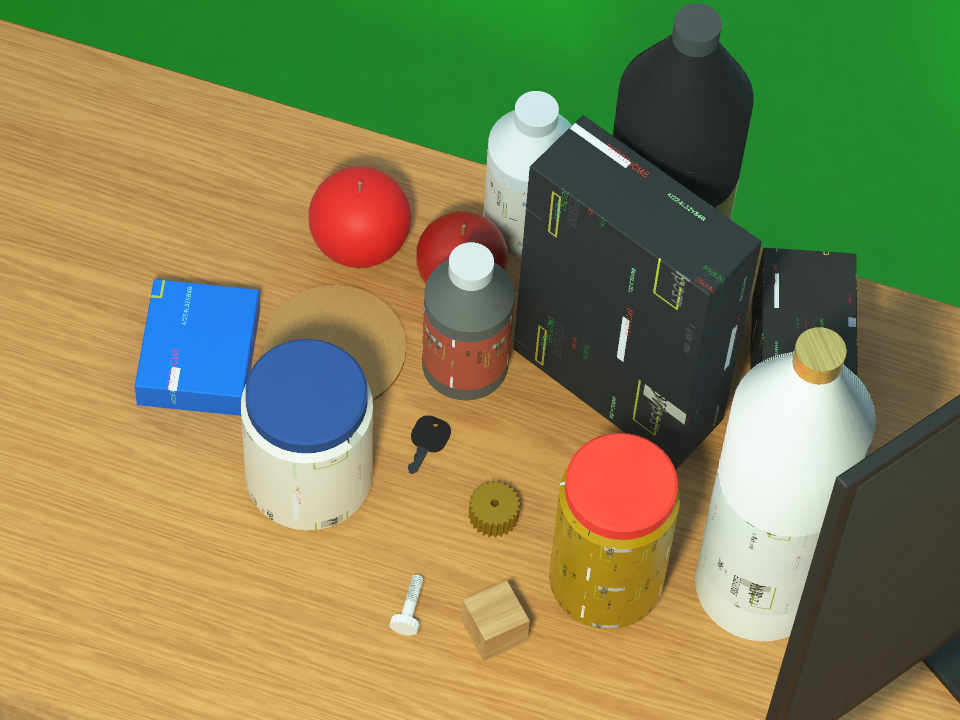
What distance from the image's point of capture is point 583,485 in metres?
1.909

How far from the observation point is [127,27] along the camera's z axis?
330.6 centimetres

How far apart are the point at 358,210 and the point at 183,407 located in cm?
18.3

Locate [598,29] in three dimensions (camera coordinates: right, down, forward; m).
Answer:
(0.131, -0.365, 3.328)

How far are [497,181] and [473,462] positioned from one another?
197 mm

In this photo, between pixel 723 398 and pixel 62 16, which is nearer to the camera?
pixel 723 398

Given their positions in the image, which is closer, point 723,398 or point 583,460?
point 583,460

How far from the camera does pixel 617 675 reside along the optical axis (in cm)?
200.2

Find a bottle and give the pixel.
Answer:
(779, 483)

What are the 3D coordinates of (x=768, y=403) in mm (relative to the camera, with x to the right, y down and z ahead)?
(173, 26, 1807)

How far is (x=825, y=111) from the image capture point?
3.283m

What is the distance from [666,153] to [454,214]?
0.740 ft

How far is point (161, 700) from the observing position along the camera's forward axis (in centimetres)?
198.1

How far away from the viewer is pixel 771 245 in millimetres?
3193

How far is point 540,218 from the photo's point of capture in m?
1.964

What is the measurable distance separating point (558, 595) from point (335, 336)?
0.842 ft

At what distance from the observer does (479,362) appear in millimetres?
2060

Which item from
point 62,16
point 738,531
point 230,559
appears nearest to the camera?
point 738,531
